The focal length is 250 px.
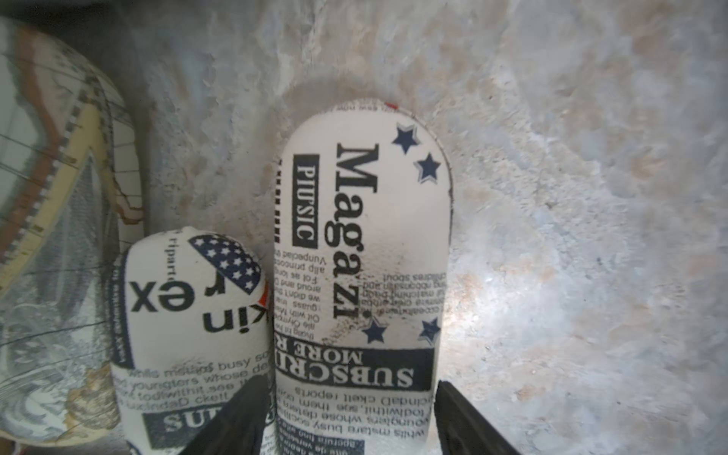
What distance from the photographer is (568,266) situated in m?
0.11

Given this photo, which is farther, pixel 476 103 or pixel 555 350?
pixel 555 350

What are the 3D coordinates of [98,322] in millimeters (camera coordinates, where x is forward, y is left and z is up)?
(97, 98, -30)

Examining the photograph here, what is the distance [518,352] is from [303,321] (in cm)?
10.3

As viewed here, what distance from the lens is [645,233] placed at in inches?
4.06

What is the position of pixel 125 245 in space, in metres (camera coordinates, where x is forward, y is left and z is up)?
(0.099, 0.089, -0.002)

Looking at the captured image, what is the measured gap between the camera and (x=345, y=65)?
9.4cm

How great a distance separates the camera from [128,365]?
8.3cm

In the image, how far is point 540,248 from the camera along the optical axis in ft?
0.35

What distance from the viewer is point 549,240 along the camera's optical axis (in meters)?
0.11

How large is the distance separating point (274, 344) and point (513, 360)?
0.11 meters

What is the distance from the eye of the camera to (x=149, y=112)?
10.1 cm

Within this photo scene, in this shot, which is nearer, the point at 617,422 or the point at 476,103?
the point at 476,103

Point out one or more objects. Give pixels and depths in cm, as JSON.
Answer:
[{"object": "newspaper-print case", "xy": [363, 243], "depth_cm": 7.7}, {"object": "twin case", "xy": [189, 314], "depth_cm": 8.2}]

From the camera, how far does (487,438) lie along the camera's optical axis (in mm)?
65

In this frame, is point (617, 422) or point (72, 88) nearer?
point (72, 88)

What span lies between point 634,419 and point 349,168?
180 mm

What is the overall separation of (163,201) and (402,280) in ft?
0.34
